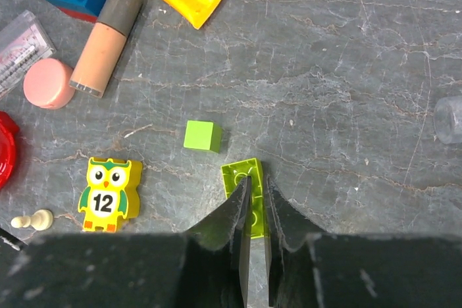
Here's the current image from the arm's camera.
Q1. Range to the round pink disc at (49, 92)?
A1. 299 mm or so.

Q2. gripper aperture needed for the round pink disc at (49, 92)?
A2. It's about 58 mm across.

